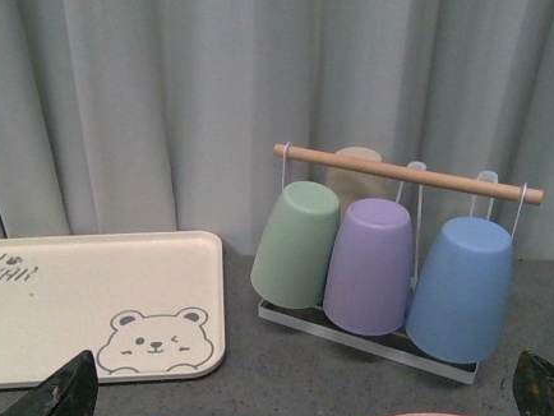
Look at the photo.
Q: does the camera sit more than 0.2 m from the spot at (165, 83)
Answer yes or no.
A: Yes
